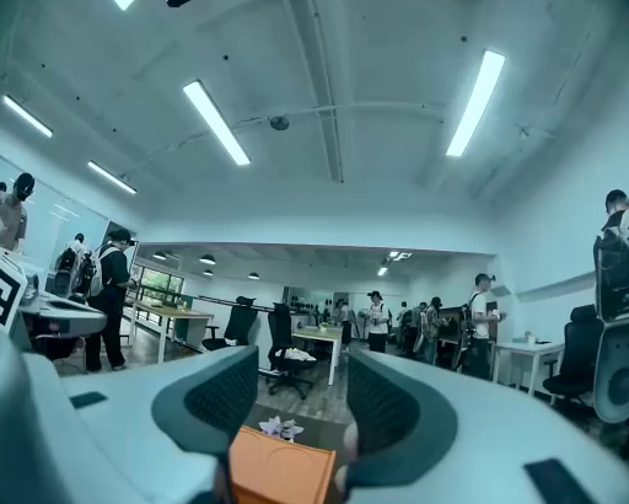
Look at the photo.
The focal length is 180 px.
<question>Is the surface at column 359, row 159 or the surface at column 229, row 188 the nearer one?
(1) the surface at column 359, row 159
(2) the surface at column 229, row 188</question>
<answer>1</answer>
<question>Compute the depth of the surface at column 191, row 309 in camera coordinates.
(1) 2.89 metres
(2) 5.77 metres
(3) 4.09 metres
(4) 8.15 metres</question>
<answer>1</answer>
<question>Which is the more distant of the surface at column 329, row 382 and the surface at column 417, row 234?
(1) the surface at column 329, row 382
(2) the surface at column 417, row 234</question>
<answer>2</answer>
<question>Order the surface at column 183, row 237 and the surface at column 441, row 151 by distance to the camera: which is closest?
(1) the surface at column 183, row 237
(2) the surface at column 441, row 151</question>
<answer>2</answer>
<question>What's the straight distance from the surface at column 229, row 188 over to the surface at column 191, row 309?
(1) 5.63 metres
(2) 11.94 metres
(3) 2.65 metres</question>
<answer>3</answer>
